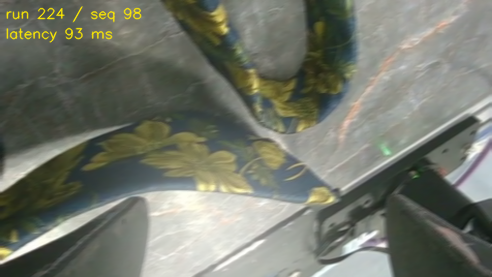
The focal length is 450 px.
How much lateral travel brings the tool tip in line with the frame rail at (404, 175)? right by 12.5cm
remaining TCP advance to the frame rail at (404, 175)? 15.7cm
